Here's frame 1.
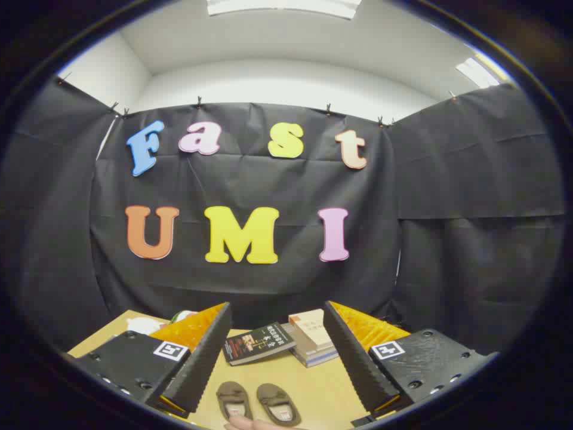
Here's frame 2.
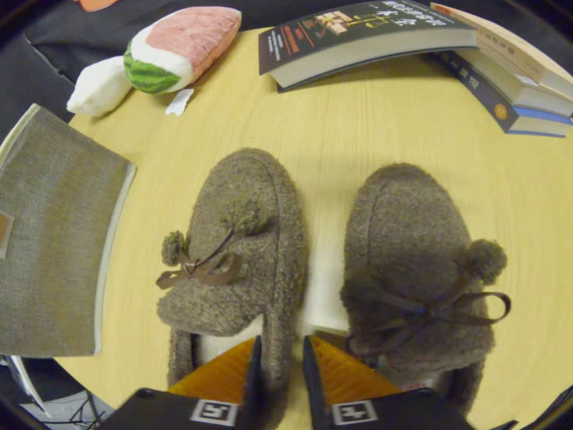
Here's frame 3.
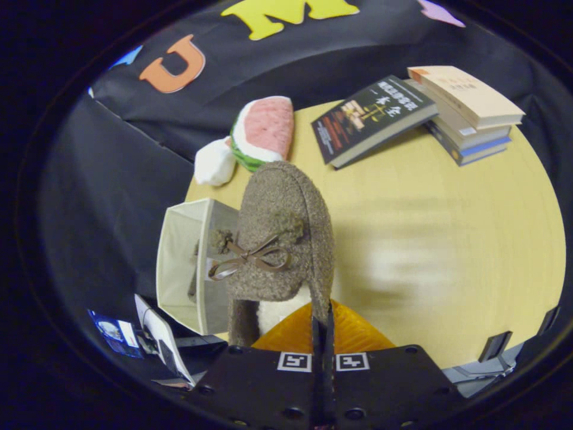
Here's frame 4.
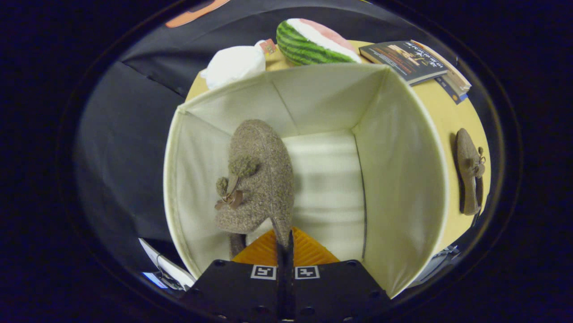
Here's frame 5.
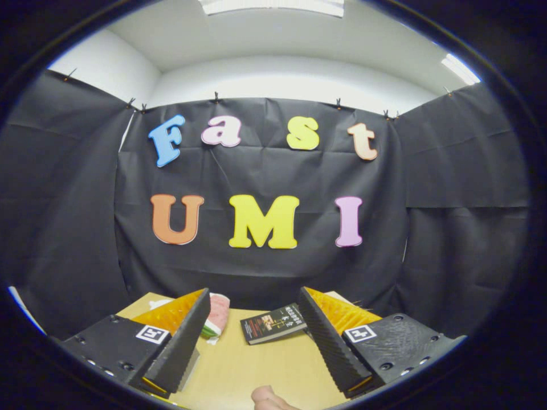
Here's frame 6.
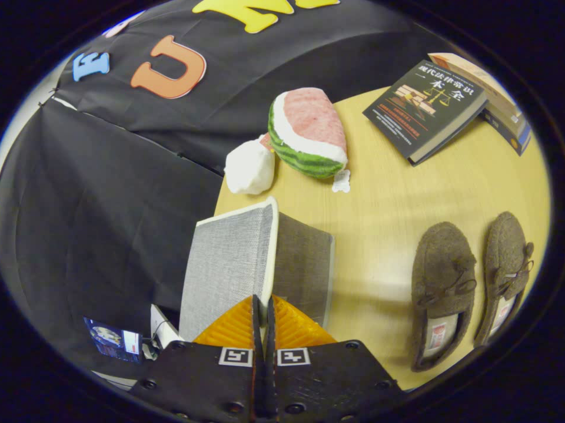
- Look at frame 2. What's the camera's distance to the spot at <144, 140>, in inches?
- Approximately 11.4 inches.
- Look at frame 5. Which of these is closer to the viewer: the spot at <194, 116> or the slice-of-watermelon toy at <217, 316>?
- The slice-of-watermelon toy at <217, 316>.
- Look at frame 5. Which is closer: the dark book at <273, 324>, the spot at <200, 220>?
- The dark book at <273, 324>.
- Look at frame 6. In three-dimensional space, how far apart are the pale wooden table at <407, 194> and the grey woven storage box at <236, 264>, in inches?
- Approximately 11.2 inches.
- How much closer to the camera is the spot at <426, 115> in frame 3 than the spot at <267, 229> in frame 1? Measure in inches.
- 27.3 inches.
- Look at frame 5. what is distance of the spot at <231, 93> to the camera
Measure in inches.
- Approximately 42.7 inches.
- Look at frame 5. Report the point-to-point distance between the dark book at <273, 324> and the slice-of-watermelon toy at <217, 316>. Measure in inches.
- Approximately 8.6 inches.
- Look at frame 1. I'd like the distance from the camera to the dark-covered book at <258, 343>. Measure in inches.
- Approximately 21.1 inches.
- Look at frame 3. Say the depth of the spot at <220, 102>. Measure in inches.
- Approximately 24.6 inches.
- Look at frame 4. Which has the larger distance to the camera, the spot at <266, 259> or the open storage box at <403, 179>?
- The open storage box at <403, 179>.
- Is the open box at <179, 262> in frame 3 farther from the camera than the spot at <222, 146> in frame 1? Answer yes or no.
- No.
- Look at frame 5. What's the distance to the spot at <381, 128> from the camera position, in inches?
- Approximately 40.2 inches.
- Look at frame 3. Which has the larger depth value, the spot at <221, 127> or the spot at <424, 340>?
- The spot at <221, 127>.
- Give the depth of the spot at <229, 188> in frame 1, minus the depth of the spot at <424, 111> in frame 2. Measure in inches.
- 27.8 inches.
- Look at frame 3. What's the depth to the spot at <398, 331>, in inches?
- Approximately 8.5 inches.
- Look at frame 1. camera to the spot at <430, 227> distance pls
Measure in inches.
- Approximately 30.2 inches.
